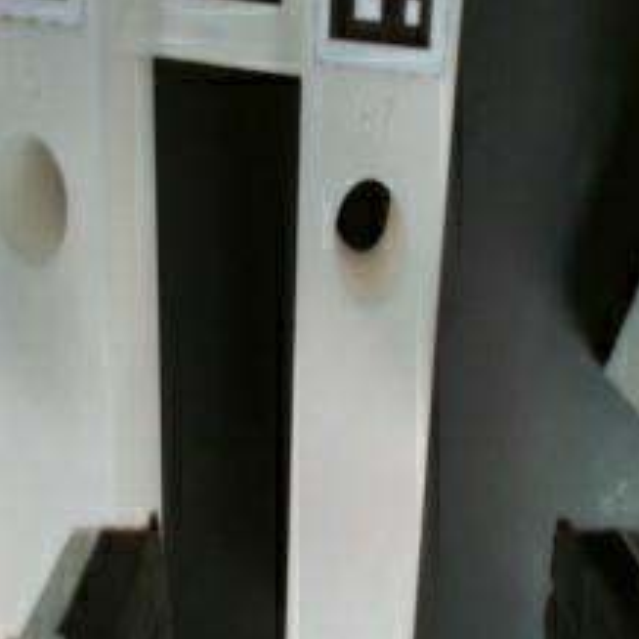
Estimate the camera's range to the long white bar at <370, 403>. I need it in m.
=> Approx. 0.102 m
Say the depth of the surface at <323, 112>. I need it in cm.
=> Approx. 9.3 cm
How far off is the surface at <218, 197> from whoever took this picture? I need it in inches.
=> Approx. 4.9 in
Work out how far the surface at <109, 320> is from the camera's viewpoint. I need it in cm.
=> Approx. 10.2 cm
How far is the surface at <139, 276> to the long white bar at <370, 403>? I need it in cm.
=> Approx. 6.1 cm
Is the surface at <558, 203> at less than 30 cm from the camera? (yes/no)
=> Yes
